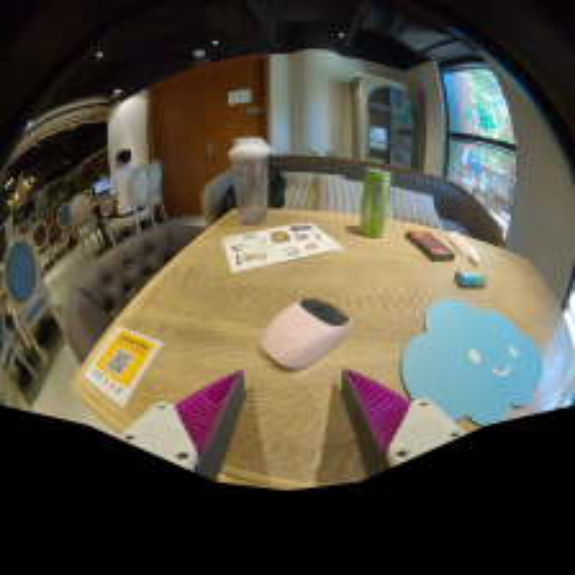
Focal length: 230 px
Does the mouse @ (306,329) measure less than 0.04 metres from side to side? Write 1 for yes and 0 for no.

0

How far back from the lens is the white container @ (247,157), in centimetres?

43.1 centimetres

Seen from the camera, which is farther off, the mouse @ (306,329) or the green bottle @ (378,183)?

the green bottle

